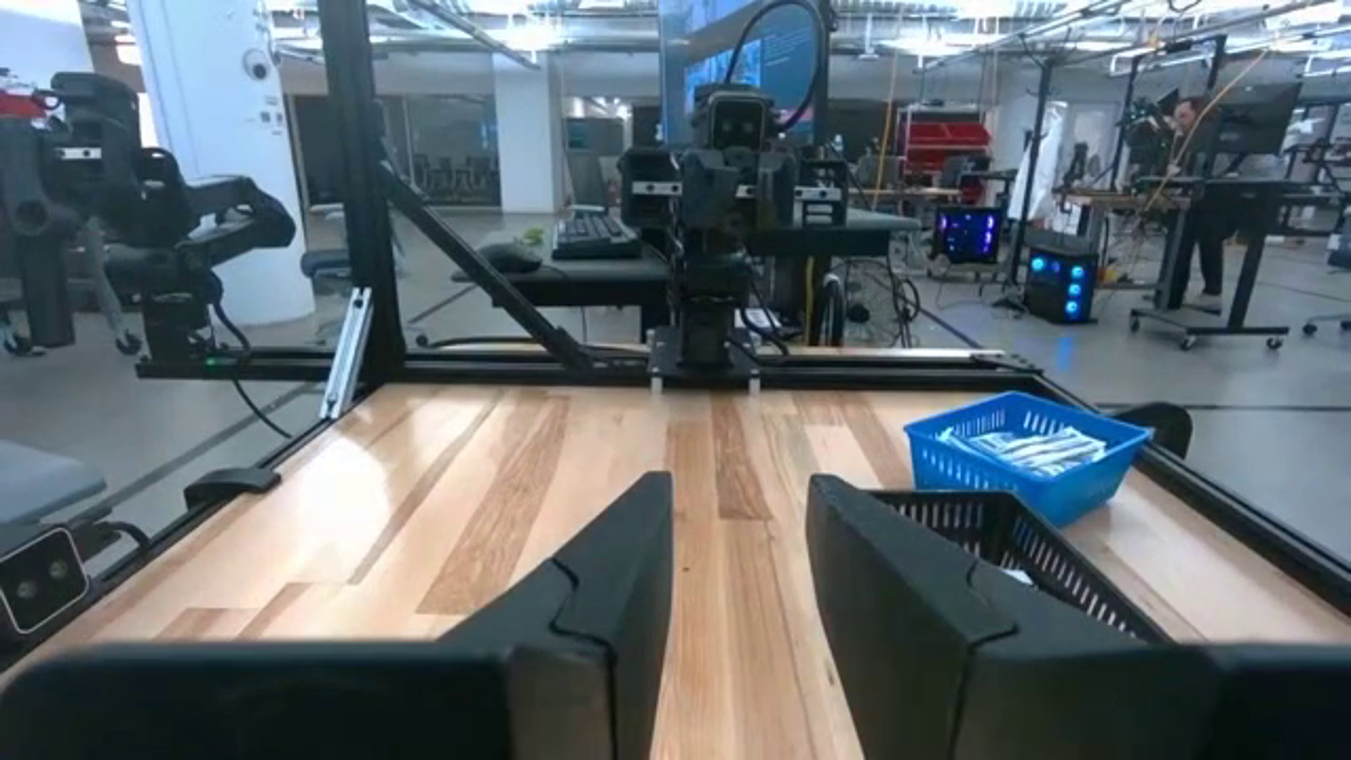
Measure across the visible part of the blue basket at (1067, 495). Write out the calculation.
True size ≈ 14.9 cm
Edge pixels: (909, 424), (1119, 481)
Size in the image = √((1119 - 909)² + (481 - 424)²) = 218 px
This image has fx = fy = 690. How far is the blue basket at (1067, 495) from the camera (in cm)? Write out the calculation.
Depth = focal length × true size / size in the image = 690 × 14.9 / 218 = 47.2 cm
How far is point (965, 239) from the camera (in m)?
4.093
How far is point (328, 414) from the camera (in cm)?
63.2
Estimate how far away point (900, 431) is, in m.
0.648
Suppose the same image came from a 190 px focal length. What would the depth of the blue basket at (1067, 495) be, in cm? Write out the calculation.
Depth = focal length × true size / size in the image = 190 × 14.9 / 218 = 13.0 cm
